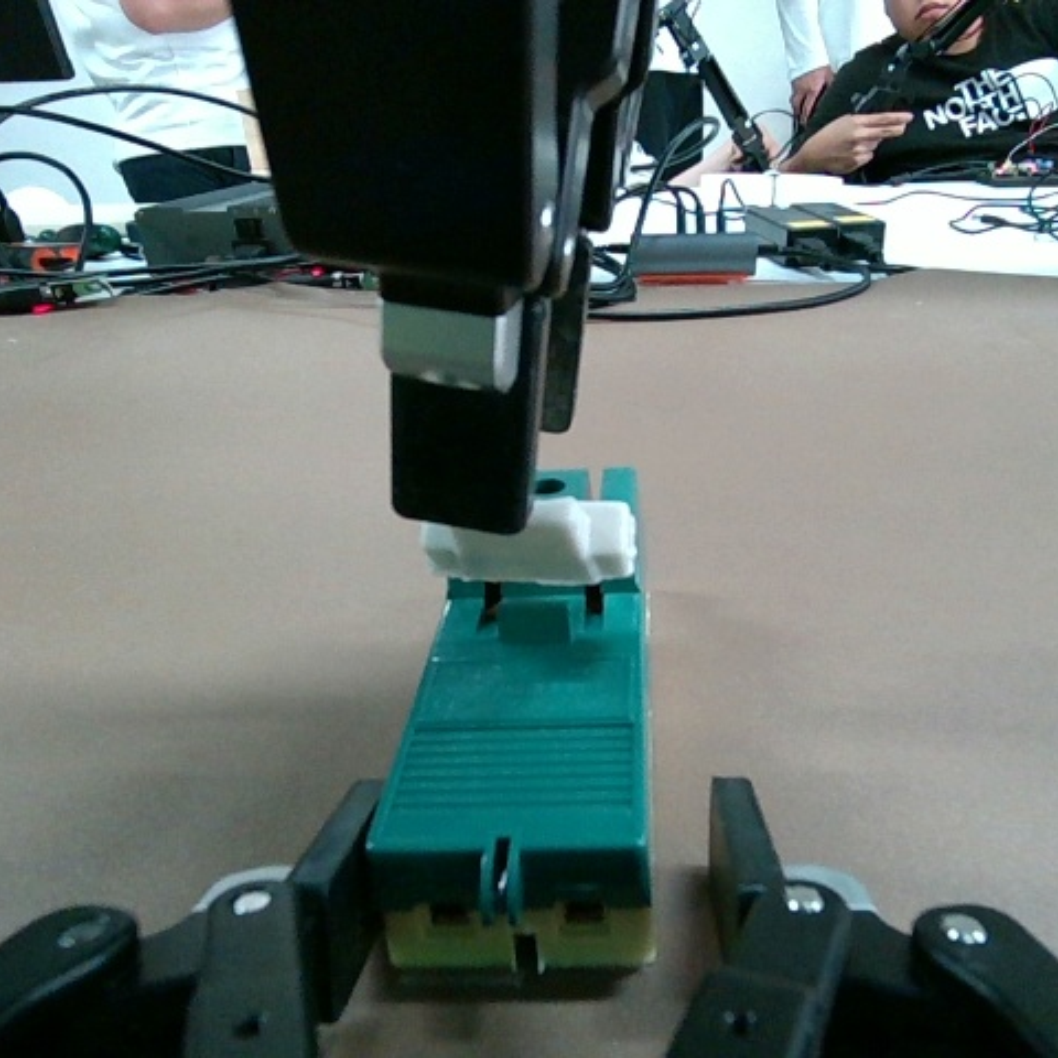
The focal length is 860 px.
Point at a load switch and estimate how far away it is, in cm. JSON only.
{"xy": [523, 772], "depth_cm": 13.9}
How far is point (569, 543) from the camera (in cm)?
15.4
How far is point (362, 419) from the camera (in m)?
0.38
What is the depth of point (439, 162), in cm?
10.0
